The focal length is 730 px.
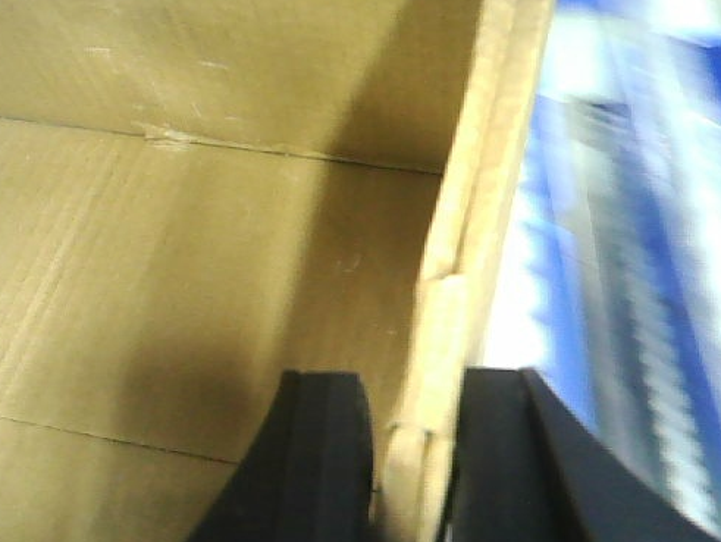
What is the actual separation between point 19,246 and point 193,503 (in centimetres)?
14.9

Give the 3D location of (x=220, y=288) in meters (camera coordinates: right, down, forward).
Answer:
(-0.061, 0.007, 0.325)

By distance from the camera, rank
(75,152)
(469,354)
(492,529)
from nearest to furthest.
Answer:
1. (492,529)
2. (469,354)
3. (75,152)

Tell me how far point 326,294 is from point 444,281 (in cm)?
20.7

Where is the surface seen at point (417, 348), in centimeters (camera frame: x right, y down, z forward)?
(0.8, 1.1, 10.8)

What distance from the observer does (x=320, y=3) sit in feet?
0.858

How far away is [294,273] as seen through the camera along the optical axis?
1.062 feet

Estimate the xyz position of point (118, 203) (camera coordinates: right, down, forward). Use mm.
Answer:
(-114, -32, 352)

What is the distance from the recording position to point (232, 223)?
0.340m

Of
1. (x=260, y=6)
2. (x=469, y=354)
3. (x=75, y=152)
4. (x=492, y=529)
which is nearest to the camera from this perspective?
(x=492, y=529)

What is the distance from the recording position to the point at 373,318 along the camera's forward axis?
31.0 centimetres

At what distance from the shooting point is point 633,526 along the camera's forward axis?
0.240 feet

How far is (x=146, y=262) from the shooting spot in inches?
13.22

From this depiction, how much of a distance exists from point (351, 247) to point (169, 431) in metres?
0.106

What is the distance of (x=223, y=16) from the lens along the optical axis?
278 millimetres

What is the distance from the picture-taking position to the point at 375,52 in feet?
0.911

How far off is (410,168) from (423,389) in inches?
9.59

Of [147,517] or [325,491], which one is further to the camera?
[147,517]

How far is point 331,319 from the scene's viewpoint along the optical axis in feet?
1.020

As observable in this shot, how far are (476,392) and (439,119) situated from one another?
0.214 meters

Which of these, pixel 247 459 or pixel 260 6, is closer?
pixel 247 459

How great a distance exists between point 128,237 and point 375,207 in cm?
11.4

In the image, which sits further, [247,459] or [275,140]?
[275,140]
